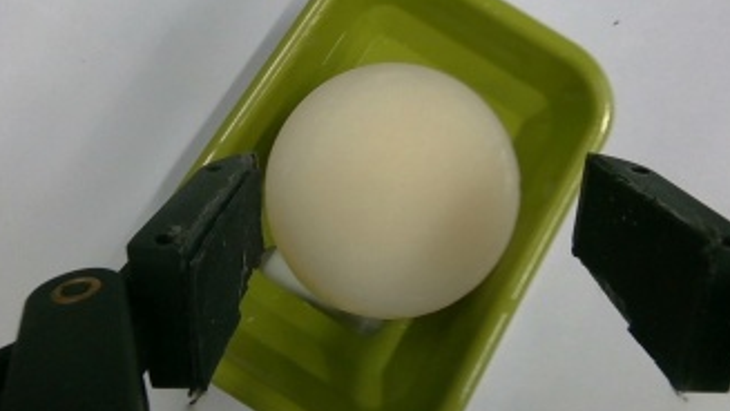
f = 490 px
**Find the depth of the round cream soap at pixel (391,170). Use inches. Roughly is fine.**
It's 5 inches away.

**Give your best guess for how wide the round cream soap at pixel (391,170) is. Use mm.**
Just about 66 millimeters.

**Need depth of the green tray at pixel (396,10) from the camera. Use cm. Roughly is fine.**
Roughly 16 centimeters.

